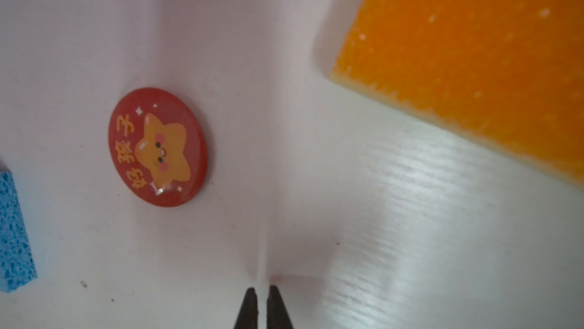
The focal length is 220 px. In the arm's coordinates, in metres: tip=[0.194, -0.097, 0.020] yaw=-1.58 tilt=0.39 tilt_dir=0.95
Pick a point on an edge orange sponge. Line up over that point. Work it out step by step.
Edge orange sponge: at (469, 60)
Spot straight below the gripper: (263, 282)
Offset right in the picture ~ 0.054 m
Offset up in the picture ~ 0.084 m
Picture right, in the arm's axes = (cos(yaw), sin(yaw)) = (cos(-1.58), sin(-1.58)) = (-0.009, -1.000)
Picture up, in the arm's axes = (-sin(yaw), cos(yaw)) = (1.000, -0.009)
Move = offset right * picture right + offset up * picture up = 0.054 * (-0.009, -1.000) + 0.084 * (1.000, -0.009) = (0.084, -0.055) m
Target = tip + move = (0.194, -0.097) + (0.084, -0.055) = (0.278, -0.152) m
Length of the move = sqrt(0.084**2 + (-0.055)**2) = 0.100 m
Lined up already (within 0.02 m)? 0.100 >= 0.02, so no
